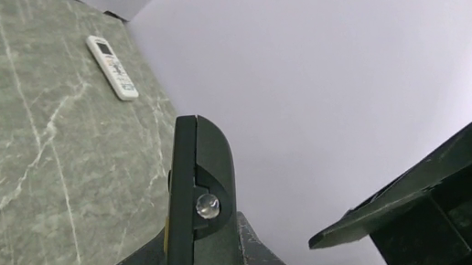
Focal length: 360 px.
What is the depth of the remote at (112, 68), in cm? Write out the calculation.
Actual size ≈ 13.6 cm
Edges: (93, 36), (131, 100)
Size in the image = sqrt((131 - 93)^2 + (100 - 36)^2) = 74 px
Distance = focal length * actual size / size in the image = 360 * 13.6 / 74 = 66.2 cm
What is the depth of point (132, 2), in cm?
81.9
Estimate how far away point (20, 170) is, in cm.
40.7
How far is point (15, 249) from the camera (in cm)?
35.5
